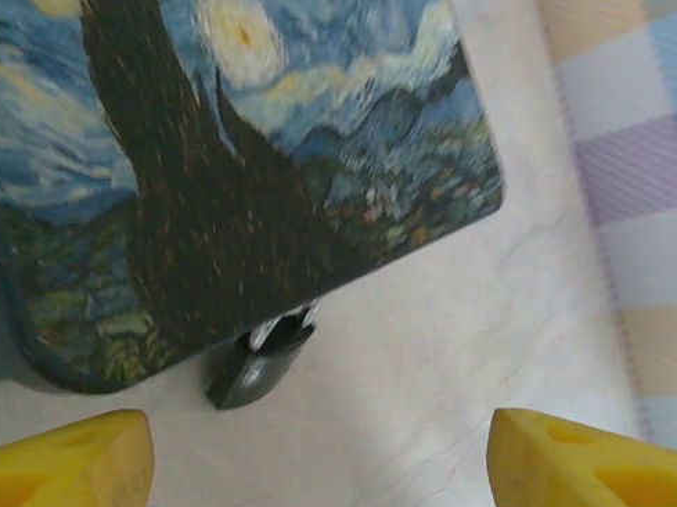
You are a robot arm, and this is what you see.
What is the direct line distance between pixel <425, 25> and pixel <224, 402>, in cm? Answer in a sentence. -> The real-world distance between pixel <425, 25> and pixel <224, 402> is approximately 13.9 cm.
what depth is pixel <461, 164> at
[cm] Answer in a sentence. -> Relative to the camera, pixel <461, 164> sits at a depth of 17.9 cm.
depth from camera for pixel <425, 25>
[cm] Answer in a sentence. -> The picture puts pixel <425, 25> at a depth of 17.8 cm.
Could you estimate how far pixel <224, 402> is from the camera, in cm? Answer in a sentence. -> Relative to the camera, pixel <224, 402> sits at a depth of 17.2 cm.
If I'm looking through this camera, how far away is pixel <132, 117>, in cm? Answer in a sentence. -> The distance between the lens and pixel <132, 117> is 9.1 cm.
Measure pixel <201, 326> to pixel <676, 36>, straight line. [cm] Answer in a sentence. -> The distance from pixel <201, 326> to pixel <676, 36> is 57.3 cm.
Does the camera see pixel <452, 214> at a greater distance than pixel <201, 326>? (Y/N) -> Y
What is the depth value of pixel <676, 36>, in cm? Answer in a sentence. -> The picture puts pixel <676, 36> at a depth of 50.6 cm.
